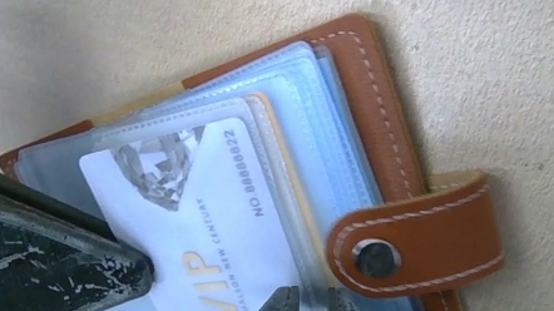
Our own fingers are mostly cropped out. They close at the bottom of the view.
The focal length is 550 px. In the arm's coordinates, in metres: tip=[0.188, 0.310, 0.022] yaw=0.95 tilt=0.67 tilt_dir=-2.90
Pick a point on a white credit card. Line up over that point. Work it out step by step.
White credit card: at (177, 183)
Spot straight below the gripper: (319, 298)
Offset right in the picture ≈ -0.043 m
Offset up in the picture ≈ 0.029 m
Picture right, in the arm's axes = (cos(yaw), sin(yaw)) = (cos(0.95), sin(0.95)) = (0.582, 0.813)
Picture up, in the arm's axes = (-sin(yaw), cos(yaw)) = (-0.813, 0.582)
Move = offset right × picture right + offset up × picture up = -0.043 × (0.582, 0.813) + 0.029 × (-0.813, 0.582) = (-0.049, -0.018) m
Goal = tip + move = (0.188, 0.310) + (-0.049, -0.018) = (0.139, 0.292) m
Distance to move = √((-0.049)² + (-0.018)²) = 0.052 m
Lined up to begin with (within 0.02 m)? 0.052 ≥ 0.02, so no
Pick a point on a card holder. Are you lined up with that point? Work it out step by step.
Card holder: at (431, 220)
Spot straight below the gripper: (319, 298)
Offset right in the picture ≈ 0.031 m
Offset up in the picture ≈ 0.033 m
Picture right, in the arm's axes = (cos(yaw), sin(yaw)) = (cos(0.95), sin(0.95)) = (0.582, 0.813)
Picture up, in the arm's axes = (-sin(yaw), cos(yaw)) = (-0.813, 0.582)
Move = offset right × picture right + offset up × picture up = 0.031 × (0.582, 0.813) + 0.033 × (-0.813, 0.582) = (-0.009, 0.044) m
Goal = tip + move = (0.188, 0.310) + (-0.009, 0.044) = (0.179, 0.354) m
Distance to move = √((-0.009)² + 0.044²) = 0.045 m
Lined up (within 0.02 m)? 0.045 ≥ 0.02, so no
